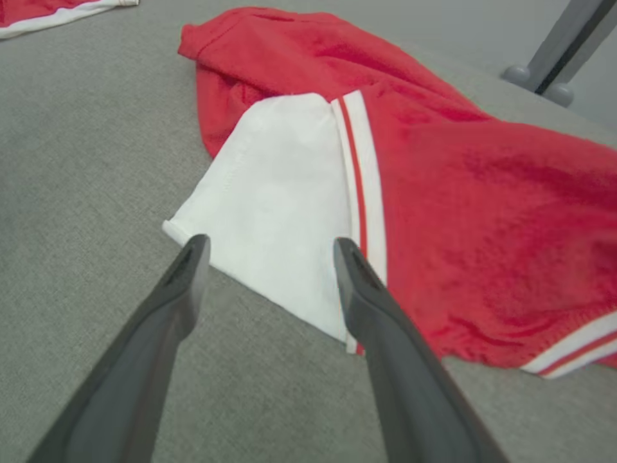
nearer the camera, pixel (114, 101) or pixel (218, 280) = pixel (218, 280)
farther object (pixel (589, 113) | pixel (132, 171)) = pixel (589, 113)
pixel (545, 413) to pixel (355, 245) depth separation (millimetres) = 50
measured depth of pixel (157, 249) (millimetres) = 178
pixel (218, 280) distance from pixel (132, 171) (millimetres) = 102
